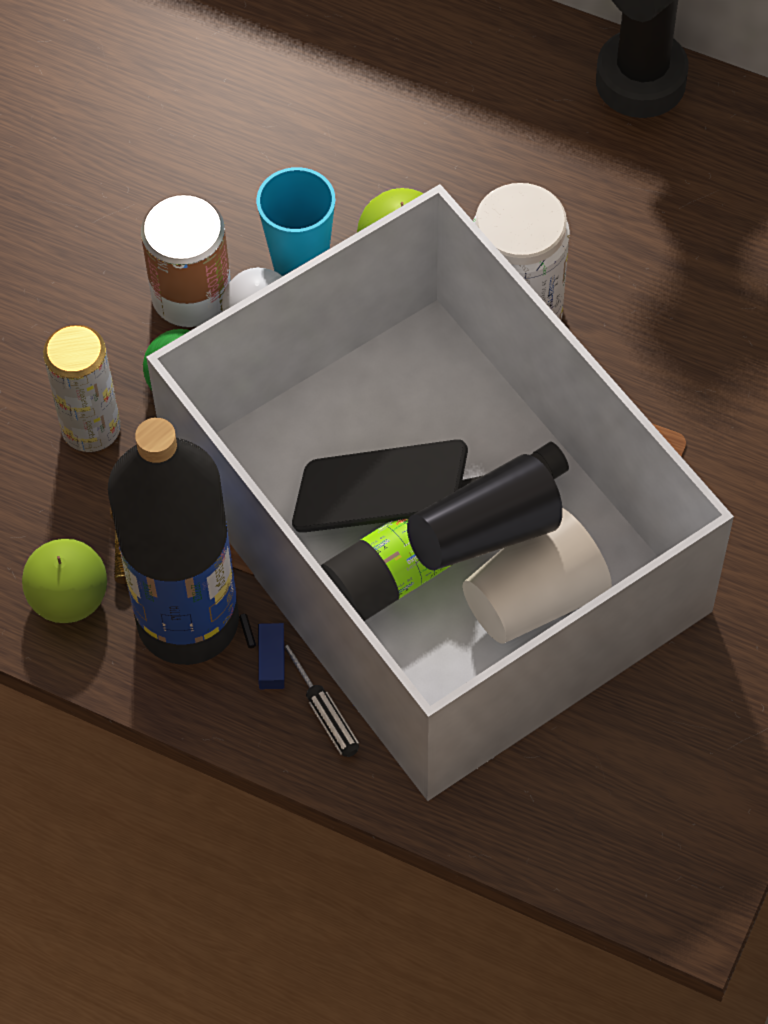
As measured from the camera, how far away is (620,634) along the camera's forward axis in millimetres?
2114

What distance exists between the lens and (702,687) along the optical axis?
7.154 feet

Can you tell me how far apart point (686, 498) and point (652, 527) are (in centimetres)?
10.4

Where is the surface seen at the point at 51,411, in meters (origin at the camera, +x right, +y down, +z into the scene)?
(-0.298, -0.090, 2.318)

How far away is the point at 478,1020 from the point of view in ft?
9.433

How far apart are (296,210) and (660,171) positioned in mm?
353

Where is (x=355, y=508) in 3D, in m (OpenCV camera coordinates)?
(-0.024, -0.003, 2.219)

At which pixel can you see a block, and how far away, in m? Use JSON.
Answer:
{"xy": [271, 656], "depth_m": 2.178}

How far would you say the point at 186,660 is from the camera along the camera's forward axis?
2.189m

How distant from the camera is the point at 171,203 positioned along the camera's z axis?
7.516 feet

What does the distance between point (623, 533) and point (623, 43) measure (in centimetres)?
48.5

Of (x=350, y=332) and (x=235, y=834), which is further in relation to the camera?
(x=235, y=834)

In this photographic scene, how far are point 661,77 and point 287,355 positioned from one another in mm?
474

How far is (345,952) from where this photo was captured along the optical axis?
291.5 cm

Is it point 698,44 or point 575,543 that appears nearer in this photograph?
point 575,543

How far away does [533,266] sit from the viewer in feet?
7.311

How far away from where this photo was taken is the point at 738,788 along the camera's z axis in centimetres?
213.6

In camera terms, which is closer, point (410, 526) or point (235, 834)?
point (410, 526)
